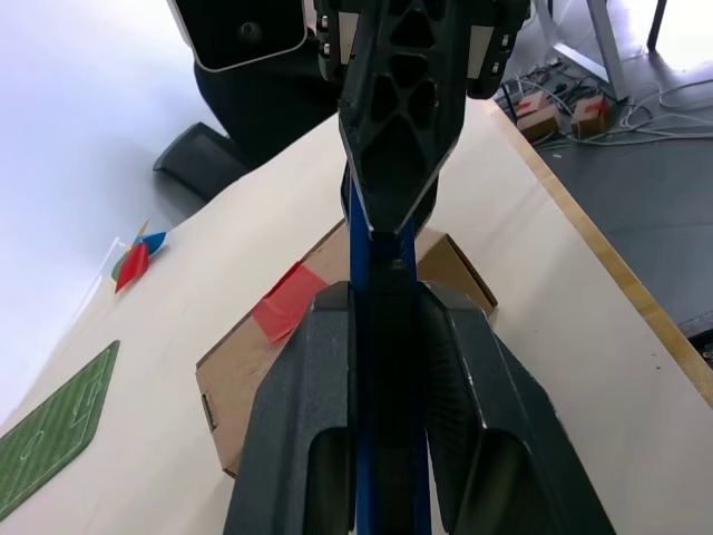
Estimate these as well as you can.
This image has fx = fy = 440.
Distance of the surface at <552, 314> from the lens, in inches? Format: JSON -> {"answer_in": 9.0}
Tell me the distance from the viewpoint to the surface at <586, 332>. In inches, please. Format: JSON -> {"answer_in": 8.2}
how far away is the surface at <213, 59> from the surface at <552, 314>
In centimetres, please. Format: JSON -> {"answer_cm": 19.7}
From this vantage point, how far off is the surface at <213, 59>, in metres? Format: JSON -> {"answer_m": 0.153}
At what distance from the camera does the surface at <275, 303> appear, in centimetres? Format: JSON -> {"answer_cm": 27.3}
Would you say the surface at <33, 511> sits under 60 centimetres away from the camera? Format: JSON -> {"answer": true}
